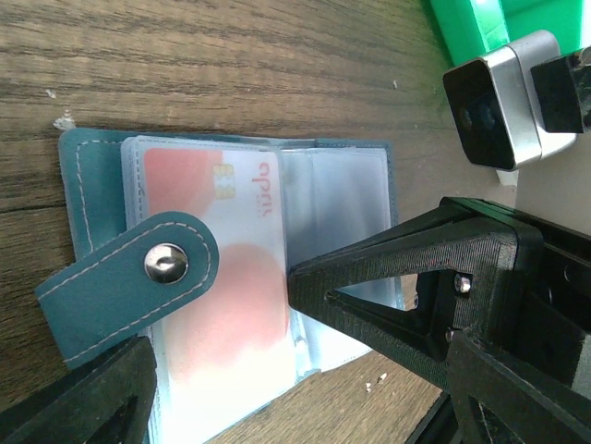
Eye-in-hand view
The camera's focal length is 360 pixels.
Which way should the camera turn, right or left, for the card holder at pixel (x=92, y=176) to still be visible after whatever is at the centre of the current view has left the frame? left
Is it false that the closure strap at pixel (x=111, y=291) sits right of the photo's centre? yes
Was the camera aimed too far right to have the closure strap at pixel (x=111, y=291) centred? yes
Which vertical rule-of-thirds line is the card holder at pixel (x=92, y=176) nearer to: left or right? left
